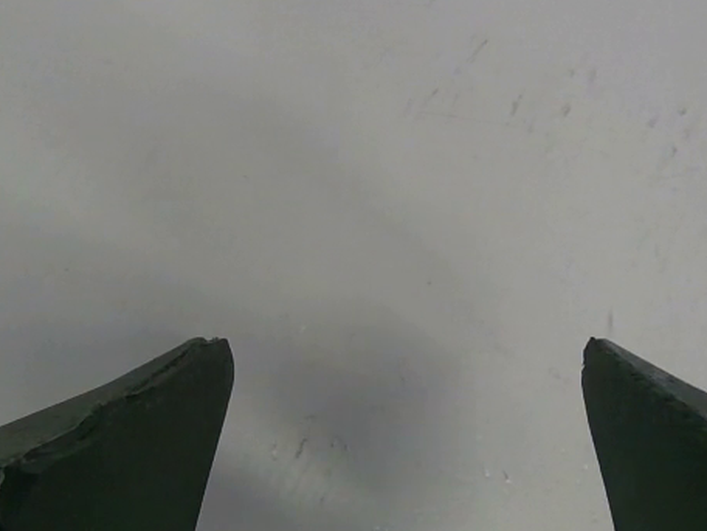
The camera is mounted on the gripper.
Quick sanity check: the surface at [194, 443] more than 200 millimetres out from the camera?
no

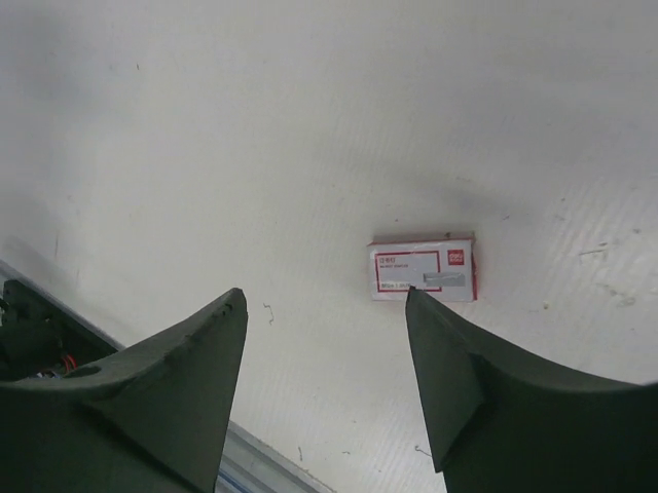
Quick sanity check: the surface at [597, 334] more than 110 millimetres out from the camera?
yes

